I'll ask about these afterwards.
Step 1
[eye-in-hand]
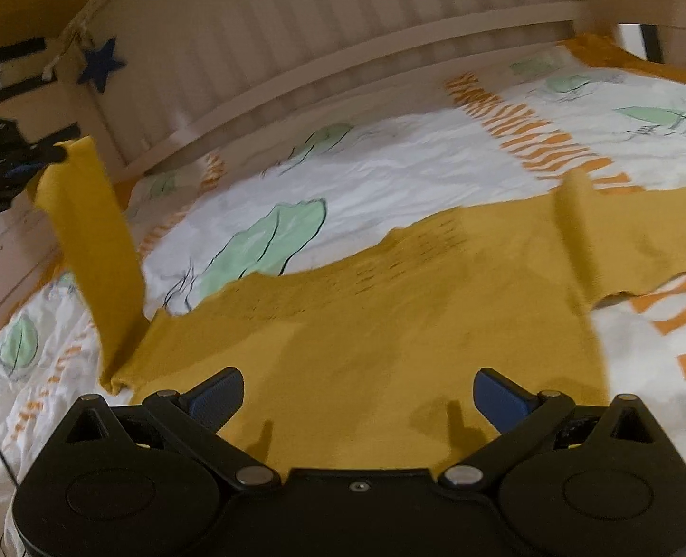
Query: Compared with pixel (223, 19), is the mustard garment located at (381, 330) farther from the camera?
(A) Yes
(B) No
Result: (B) No
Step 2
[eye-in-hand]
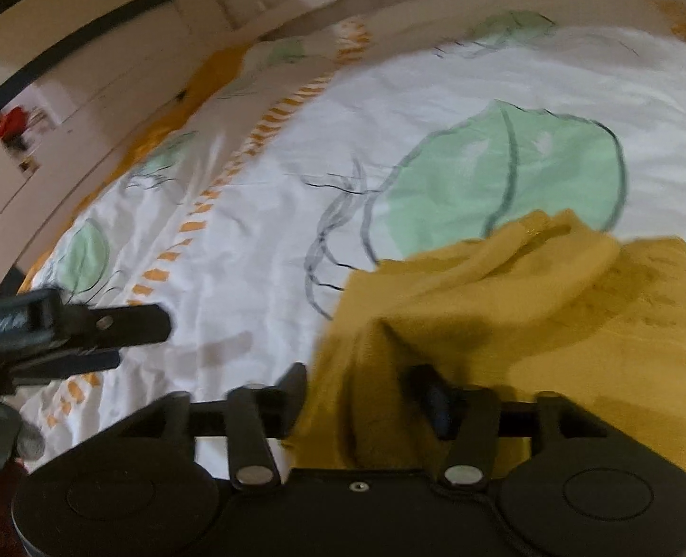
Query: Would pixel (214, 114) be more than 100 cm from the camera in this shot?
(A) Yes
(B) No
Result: (B) No
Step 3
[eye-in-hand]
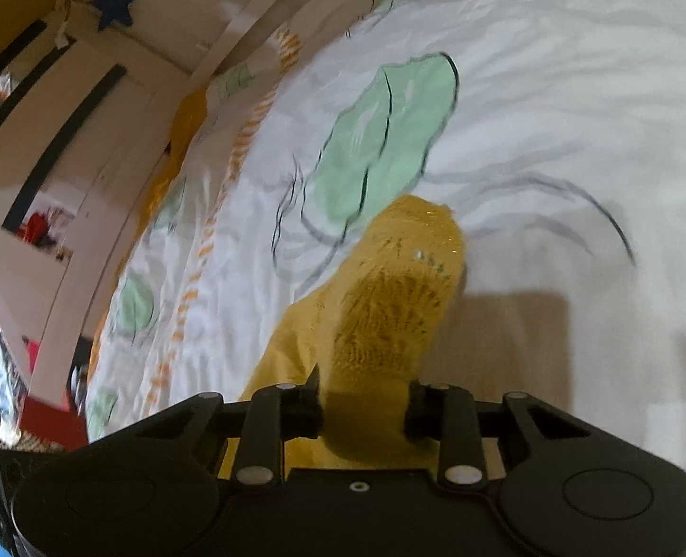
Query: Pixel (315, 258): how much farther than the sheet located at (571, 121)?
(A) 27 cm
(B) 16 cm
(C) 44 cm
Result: (B) 16 cm
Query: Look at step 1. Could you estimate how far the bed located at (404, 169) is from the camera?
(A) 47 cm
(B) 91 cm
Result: (A) 47 cm
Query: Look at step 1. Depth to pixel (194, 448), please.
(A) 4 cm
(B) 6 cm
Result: (B) 6 cm
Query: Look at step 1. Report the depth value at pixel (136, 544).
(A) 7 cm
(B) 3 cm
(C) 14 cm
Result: (B) 3 cm
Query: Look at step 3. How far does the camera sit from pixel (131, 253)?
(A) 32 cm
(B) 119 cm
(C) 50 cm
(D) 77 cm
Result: (D) 77 cm
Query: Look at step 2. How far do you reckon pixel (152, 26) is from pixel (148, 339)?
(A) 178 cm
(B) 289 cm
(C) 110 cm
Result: (C) 110 cm
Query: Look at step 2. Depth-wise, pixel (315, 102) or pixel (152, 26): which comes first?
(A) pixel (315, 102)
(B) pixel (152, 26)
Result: (A) pixel (315, 102)
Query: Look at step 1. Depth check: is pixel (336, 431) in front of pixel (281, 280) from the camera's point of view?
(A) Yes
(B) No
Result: (A) Yes
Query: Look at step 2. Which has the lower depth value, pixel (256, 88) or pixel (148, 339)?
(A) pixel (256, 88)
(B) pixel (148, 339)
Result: (B) pixel (148, 339)
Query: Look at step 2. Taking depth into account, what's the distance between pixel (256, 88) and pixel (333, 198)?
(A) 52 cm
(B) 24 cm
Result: (A) 52 cm
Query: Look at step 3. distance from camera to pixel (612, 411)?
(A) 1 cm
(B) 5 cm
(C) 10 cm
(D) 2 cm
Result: (C) 10 cm
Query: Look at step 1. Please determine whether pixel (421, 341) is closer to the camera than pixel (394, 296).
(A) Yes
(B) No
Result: (A) Yes
